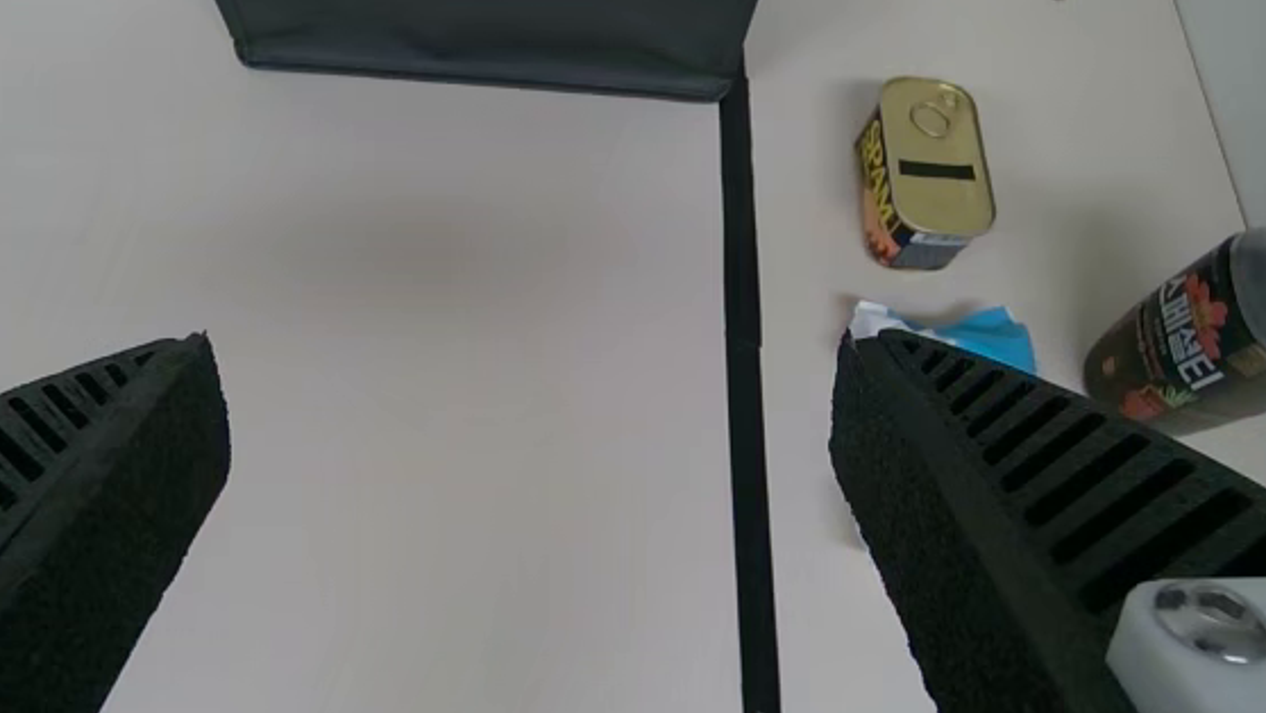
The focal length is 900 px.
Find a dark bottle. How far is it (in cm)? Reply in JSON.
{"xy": [1205, 330], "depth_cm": 38.7}
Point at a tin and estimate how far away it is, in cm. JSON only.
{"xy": [924, 173], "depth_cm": 47.0}
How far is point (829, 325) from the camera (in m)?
0.480
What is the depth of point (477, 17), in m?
0.488
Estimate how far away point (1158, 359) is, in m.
0.418
